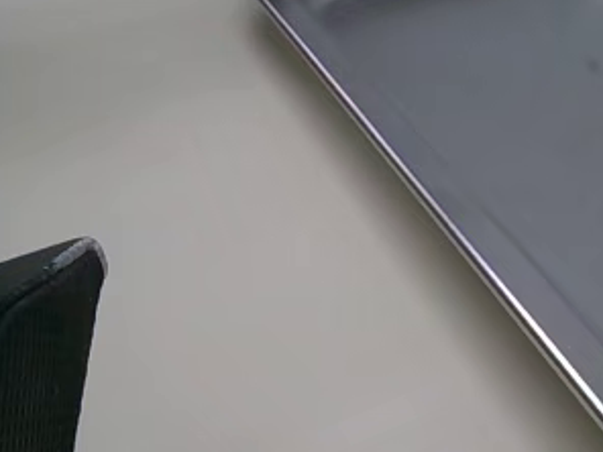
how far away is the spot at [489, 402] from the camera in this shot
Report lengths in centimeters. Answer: approximately 17.3 centimeters
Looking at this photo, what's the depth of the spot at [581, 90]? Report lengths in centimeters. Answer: approximately 26.5 centimeters
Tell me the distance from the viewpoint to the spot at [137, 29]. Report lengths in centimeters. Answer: approximately 31.9 centimeters
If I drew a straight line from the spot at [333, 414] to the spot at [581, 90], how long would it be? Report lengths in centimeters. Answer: approximately 15.3 centimeters
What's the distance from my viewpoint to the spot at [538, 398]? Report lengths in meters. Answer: approximately 0.173 meters
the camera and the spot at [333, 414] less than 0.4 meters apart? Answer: yep
